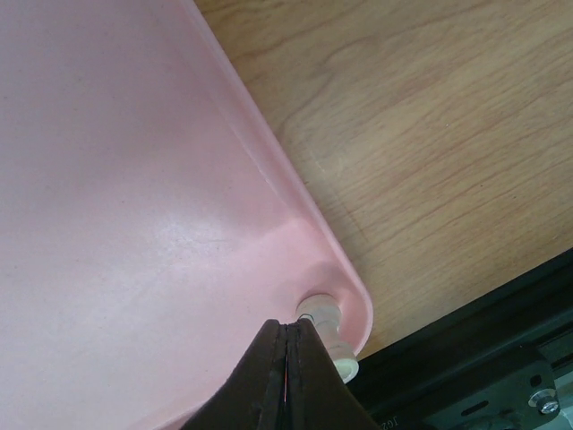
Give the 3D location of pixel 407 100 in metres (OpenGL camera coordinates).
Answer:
(0.038, 0.036, -0.110)

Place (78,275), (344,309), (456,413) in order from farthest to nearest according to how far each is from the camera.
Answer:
(456,413) > (344,309) > (78,275)

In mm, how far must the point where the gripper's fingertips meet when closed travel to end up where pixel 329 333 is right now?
33

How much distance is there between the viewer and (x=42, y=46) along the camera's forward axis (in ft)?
0.28

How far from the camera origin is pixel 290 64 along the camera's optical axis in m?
0.10

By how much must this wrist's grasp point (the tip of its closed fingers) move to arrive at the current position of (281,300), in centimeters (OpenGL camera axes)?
(-0.3, 0.0, -4.1)

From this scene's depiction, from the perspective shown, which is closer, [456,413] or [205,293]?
[205,293]

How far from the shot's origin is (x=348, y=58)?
0.10 meters

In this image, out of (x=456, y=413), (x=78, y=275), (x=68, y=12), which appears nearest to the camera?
(x=68, y=12)

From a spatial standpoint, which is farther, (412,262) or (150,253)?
(412,262)

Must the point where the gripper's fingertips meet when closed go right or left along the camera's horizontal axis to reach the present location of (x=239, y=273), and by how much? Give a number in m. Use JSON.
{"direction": "left", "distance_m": 0.018}

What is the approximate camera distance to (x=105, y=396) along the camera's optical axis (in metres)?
0.14

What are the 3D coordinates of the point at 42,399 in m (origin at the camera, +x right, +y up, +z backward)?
(-0.098, -0.075, -0.140)

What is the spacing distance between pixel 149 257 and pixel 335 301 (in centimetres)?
7.1

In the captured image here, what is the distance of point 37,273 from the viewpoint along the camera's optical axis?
113mm

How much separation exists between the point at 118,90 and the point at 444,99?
9.7cm

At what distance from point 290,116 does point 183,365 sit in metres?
0.11

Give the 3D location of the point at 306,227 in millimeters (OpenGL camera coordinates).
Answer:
(7, -4, -121)

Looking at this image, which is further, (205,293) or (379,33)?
(205,293)

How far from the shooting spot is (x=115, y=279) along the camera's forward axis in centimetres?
11.9

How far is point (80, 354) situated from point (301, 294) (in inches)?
3.44

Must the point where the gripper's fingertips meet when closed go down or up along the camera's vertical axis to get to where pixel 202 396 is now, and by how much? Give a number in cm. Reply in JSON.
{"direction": "down", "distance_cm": 4.7}

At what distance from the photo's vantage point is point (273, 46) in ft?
0.31

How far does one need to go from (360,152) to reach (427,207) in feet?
0.12

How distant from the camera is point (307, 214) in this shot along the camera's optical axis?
0.12 metres

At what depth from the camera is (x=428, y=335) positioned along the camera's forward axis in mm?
179

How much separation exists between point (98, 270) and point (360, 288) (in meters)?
0.09
